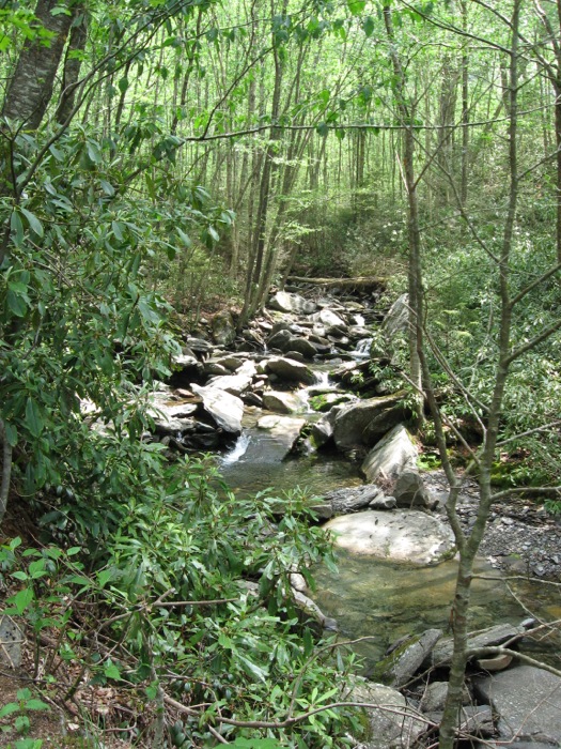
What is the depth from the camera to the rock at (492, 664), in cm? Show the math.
Opposite edges: (478, 667), (513, 659)
Real span across the view ≈ 23.8 cm
Span in the image = √((513 - 478)² + (667 - 659)²) = 36 px
Focal length ≈ 600 px
Distance = focal length × real span / span in the image = 600 × 23.8 / 36 = 396.7 cm
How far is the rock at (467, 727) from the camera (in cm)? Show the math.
Opposite edges: (424, 716), (491, 709)
Real span across the view ≈ 37.8 cm
Span in the image = √((491 - 424)² + (716 - 709)²) = 67 px
Distance = focal length × real span / span in the image = 600 × 37.8 / 67 = 338.5 cm
